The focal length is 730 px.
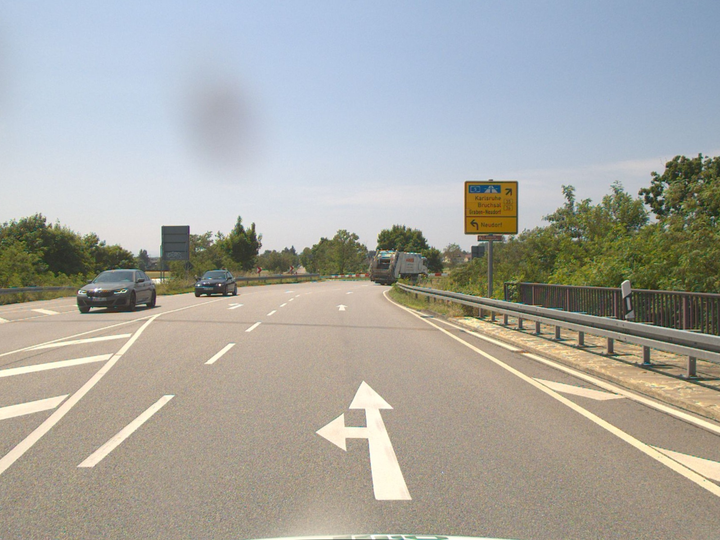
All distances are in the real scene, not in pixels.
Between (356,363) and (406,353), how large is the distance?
1.47 m

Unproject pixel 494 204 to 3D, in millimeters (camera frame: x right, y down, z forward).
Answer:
(4506, -2097, 24426)

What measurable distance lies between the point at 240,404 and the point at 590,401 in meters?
4.01

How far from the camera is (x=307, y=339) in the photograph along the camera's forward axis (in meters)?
15.3

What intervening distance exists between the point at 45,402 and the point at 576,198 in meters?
27.8

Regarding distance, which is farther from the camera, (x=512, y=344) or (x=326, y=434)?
(x=512, y=344)

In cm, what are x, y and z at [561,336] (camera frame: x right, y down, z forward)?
(421, 133, 1522)

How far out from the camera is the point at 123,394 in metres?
8.56

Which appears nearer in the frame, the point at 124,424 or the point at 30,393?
the point at 124,424

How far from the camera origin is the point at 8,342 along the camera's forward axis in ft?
48.8

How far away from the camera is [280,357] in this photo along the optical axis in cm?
1217

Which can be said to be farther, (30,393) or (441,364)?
(441,364)

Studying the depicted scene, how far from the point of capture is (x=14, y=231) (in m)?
62.8

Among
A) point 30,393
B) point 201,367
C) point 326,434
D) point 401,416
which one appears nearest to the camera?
point 326,434

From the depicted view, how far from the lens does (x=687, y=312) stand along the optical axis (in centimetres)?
1166

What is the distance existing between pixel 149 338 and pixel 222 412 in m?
7.92

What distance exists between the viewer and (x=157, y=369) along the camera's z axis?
10.7 m

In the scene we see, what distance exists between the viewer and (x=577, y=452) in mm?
6076

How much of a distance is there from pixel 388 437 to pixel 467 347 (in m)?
8.01

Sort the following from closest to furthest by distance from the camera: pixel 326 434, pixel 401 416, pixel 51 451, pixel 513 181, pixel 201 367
pixel 51 451, pixel 326 434, pixel 401 416, pixel 201 367, pixel 513 181

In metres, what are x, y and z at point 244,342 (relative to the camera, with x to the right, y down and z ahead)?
(-2.33, 1.39, 14.64)

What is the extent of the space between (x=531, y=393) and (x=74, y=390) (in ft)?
18.2

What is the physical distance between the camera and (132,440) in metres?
6.42
